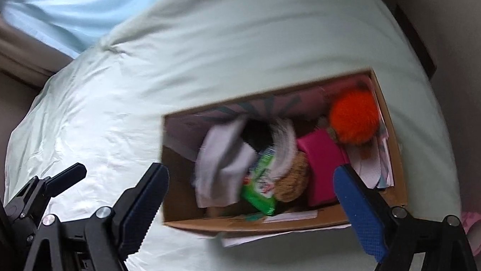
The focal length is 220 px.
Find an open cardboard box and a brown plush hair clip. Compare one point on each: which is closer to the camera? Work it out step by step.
Open cardboard box: pixel (285, 223), depth ≈ 22.7 cm
Brown plush hair clip: pixel (293, 175), depth ≈ 24.9 cm
Comparison: 22.7 < 24.9
Answer: open cardboard box
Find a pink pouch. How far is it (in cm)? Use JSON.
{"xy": [322, 164], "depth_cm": 27.1}
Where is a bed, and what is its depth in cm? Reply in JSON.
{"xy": [249, 23], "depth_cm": 46.9}
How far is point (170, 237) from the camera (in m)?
0.37
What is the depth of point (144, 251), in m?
0.38
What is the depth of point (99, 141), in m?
0.54
